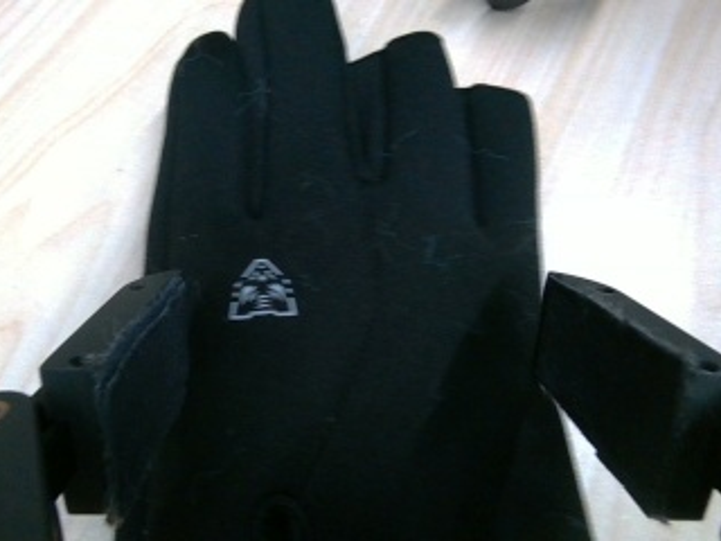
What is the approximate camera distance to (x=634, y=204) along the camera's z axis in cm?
15.5

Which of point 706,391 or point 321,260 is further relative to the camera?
point 321,260

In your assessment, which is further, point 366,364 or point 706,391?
point 366,364

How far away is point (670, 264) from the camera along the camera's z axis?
5.88 inches

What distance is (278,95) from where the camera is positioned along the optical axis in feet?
0.472

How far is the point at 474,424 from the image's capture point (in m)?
0.101

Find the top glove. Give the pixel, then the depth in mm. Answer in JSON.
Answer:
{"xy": [350, 170], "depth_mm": 134}

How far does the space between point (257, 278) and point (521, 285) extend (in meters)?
0.061

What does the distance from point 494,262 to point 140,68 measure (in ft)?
0.426

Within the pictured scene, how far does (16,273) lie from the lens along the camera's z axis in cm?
13.2

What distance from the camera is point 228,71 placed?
150 mm

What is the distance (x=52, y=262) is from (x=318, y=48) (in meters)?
0.105

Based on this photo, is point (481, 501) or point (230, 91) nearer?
point (481, 501)

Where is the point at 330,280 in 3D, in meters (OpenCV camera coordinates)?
(-0.007, 0.002, 0.115)

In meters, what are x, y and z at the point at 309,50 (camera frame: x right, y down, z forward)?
(-0.017, -0.071, 0.156)

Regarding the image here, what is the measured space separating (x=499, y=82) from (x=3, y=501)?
0.169 metres

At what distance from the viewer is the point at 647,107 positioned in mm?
167

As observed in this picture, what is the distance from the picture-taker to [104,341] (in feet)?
0.219
